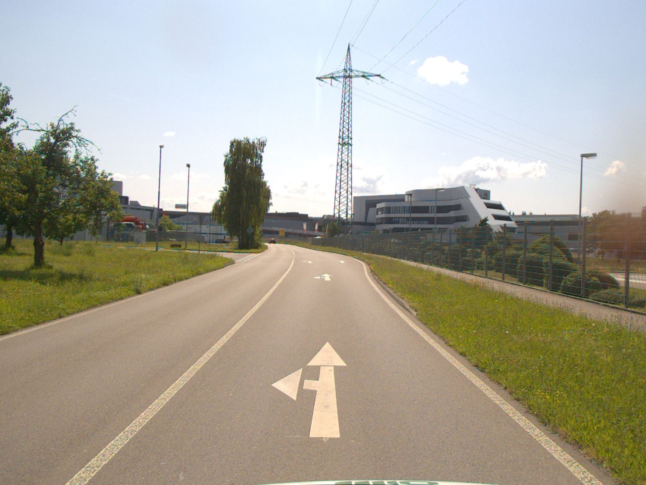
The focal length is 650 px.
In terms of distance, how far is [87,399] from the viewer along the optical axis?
21.0 ft

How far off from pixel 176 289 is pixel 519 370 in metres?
14.8

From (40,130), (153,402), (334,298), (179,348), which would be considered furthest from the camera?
(40,130)

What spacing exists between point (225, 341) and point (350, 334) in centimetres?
217

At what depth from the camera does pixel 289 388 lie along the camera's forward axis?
6940mm

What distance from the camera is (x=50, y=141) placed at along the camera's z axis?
24185 mm

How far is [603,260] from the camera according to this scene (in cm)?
1620

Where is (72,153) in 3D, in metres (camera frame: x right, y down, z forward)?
(-9.29, -3.13, 24.56)

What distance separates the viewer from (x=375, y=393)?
673 cm

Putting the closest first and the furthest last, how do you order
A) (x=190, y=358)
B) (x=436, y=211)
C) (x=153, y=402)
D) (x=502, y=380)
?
(x=153, y=402), (x=502, y=380), (x=190, y=358), (x=436, y=211)

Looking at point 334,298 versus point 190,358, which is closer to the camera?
point 190,358

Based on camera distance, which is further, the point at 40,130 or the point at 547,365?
the point at 40,130

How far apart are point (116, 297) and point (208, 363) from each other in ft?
29.8

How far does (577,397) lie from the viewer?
19.4 feet

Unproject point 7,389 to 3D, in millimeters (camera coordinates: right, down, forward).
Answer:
(-3292, 1457, 6963)

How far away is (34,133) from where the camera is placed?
2408cm

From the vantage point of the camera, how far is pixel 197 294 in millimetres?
18783

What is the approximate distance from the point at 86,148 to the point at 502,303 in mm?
16523

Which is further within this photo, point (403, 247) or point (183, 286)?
point (403, 247)

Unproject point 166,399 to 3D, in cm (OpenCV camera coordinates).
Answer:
(-153, 146, 647)

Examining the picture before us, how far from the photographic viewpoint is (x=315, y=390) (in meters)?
6.80

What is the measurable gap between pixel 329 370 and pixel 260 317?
5.47 m

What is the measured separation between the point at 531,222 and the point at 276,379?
54.2ft
